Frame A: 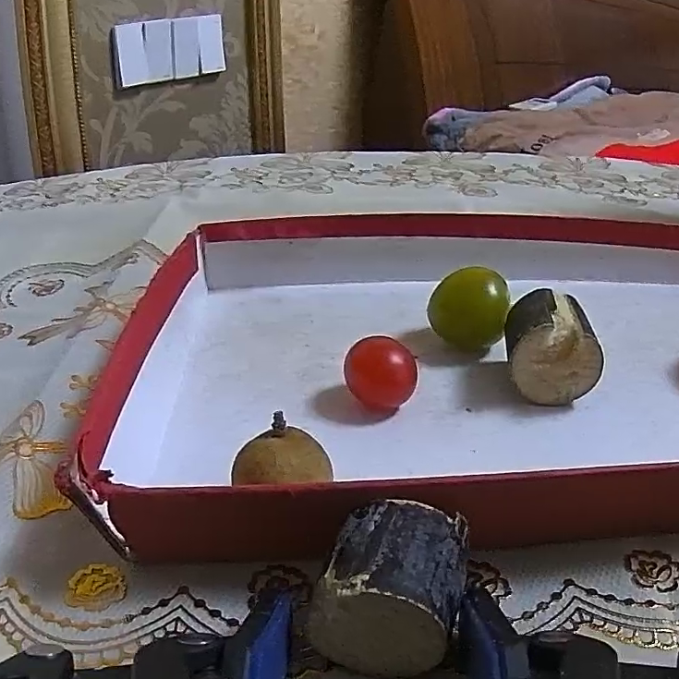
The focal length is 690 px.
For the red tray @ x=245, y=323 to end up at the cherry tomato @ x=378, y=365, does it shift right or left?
Right

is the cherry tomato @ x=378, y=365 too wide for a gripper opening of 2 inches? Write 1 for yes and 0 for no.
0

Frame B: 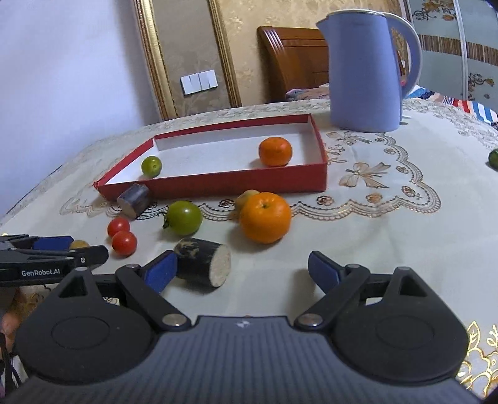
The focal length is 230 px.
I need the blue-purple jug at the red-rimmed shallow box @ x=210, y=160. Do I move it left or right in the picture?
Left

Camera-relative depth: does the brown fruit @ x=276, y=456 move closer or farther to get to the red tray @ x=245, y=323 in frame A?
Farther

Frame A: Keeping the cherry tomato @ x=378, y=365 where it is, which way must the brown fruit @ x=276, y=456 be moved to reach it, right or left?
Right

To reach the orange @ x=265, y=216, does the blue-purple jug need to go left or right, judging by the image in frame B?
Left

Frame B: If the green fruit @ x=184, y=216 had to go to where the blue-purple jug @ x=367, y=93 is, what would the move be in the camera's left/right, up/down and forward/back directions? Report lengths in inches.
Right 10.8 inches, up 7.9 inches, forward 4.9 inches

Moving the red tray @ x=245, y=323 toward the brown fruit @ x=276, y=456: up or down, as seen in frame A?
Down

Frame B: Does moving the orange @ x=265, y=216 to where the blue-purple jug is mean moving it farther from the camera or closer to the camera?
Farther

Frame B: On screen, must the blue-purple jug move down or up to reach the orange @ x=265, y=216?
Down

